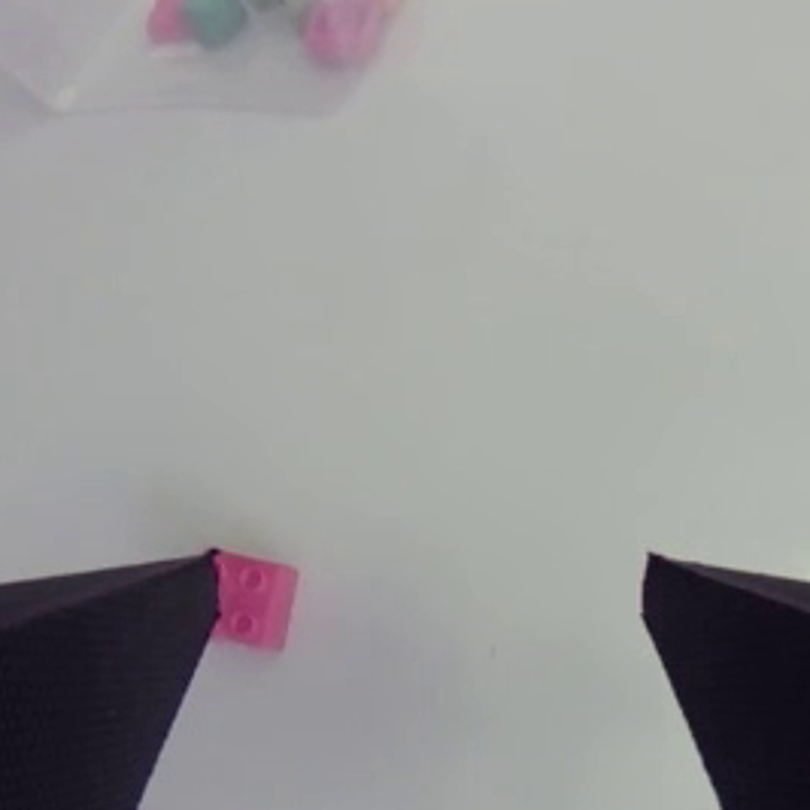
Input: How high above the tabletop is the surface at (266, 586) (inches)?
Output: It's 0.8 inches up.
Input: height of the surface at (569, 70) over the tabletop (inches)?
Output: Its height is 0.0 inches.
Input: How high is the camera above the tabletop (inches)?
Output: The camera is at 9.6 inches.
